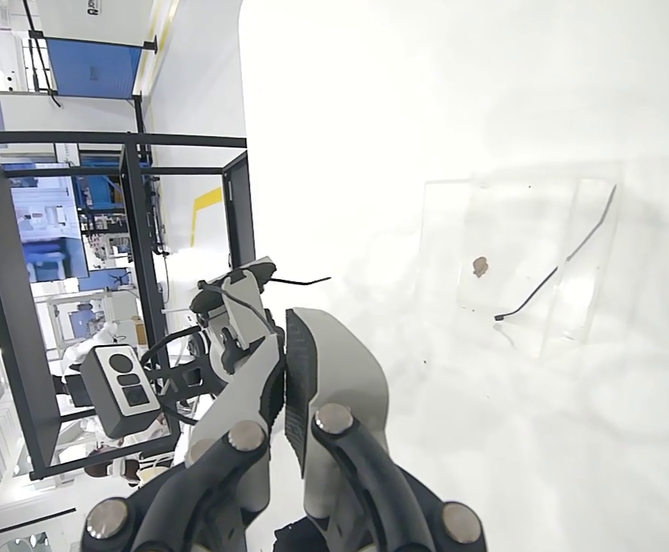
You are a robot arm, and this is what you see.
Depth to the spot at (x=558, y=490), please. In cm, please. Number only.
23.5
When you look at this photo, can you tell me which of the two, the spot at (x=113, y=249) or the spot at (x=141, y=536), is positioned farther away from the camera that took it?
spot at (x=113, y=249)
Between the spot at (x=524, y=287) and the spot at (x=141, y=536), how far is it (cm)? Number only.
24.5
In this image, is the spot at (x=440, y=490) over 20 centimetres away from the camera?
yep
